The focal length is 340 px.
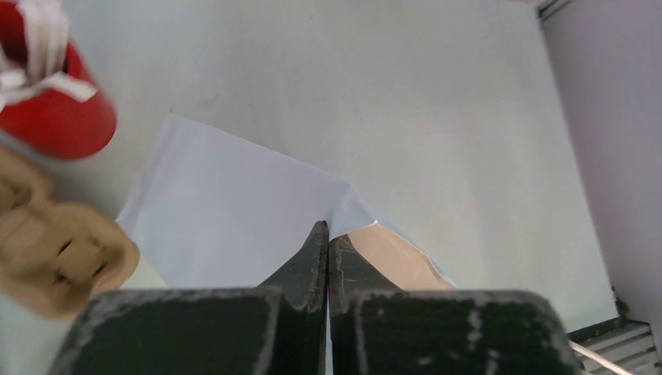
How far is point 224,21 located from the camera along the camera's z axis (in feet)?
1.706

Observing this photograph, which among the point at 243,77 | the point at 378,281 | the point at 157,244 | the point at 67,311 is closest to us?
the point at 378,281

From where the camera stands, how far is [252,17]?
537 mm

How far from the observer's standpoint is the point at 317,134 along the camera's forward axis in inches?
20.98

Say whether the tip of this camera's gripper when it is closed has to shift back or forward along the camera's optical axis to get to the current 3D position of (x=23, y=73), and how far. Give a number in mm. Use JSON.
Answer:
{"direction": "forward", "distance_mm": 136}

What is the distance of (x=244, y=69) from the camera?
51.5cm

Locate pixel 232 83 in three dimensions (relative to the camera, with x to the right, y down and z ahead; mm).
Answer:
(-152, -158, 504)

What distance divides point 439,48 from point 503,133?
0.692 ft

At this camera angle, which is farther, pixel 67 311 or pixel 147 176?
pixel 147 176

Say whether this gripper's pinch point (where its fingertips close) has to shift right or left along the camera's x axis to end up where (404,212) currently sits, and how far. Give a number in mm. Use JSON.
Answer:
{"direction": "right", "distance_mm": 121}

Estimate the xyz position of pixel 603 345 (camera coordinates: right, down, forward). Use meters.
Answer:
(0.518, 0.300, 0.636)

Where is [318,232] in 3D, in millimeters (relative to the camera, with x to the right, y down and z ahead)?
(-5, 16, 127)

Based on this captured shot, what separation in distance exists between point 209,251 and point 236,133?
0.574ft

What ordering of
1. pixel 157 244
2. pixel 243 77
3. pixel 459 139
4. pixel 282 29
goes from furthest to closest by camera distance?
pixel 459 139 > pixel 282 29 > pixel 243 77 > pixel 157 244

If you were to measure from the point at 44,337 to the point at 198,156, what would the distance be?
0.872ft

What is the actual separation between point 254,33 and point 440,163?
382 mm

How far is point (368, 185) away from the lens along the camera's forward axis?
1.780 feet

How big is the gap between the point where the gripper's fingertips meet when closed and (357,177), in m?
0.393

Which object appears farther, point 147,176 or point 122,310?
point 147,176

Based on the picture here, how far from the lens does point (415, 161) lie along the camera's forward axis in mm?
582

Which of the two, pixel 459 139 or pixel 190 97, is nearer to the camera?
pixel 190 97

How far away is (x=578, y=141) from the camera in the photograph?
0.772 meters

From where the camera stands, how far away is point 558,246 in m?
0.651

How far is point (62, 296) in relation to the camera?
0.344 metres

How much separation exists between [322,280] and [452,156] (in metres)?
0.573

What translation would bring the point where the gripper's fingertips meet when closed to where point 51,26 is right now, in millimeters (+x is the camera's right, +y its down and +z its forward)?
(-239, -157, 136)

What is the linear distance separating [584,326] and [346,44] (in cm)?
69.0
